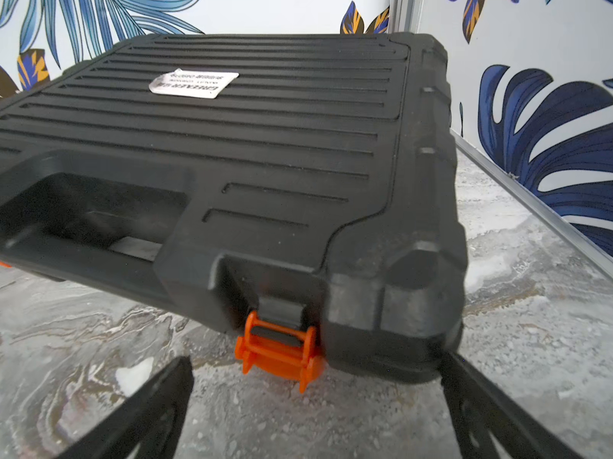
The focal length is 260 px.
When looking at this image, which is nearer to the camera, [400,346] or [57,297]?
[400,346]

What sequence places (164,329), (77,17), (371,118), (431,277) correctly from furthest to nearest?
(77,17) → (164,329) → (371,118) → (431,277)

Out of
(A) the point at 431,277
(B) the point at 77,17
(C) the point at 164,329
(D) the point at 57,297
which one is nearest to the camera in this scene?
(A) the point at 431,277

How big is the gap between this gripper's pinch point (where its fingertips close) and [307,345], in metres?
0.014

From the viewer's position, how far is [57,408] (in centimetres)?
15.3

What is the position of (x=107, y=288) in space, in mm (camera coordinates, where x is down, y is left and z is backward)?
(29, 107, -145)

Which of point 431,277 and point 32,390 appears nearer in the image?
point 431,277

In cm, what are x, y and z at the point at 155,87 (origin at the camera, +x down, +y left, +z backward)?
(-10.9, 12.3, -21.5)

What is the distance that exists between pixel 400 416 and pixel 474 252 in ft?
0.399

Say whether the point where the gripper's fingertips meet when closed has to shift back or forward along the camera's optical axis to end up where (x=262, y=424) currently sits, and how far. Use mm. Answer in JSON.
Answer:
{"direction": "forward", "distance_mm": 42}

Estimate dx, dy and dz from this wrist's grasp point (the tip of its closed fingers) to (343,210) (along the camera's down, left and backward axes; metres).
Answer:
(-0.057, -0.010, -0.012)

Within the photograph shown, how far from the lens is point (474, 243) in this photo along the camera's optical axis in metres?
0.194

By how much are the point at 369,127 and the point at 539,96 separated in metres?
0.226

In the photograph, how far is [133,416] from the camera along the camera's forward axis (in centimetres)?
7.1

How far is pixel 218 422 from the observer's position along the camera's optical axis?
0.141m

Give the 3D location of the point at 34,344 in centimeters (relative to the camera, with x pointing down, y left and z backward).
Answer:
(7.0, 17.7, -17.8)

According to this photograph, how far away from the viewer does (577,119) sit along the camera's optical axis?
0.214 metres

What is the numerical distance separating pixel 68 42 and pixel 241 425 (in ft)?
1.494

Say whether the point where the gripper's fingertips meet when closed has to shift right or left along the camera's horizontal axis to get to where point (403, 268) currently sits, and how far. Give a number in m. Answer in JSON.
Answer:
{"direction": "right", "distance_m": 0.029}

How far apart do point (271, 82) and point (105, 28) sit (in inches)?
11.65

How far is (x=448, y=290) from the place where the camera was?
87mm

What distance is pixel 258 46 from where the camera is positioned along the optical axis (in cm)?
25.8

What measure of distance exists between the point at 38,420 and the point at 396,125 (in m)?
0.251

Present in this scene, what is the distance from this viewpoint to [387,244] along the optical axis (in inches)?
3.71

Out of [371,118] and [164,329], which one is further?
[164,329]

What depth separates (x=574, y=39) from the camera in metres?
0.204

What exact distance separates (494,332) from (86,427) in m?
0.237
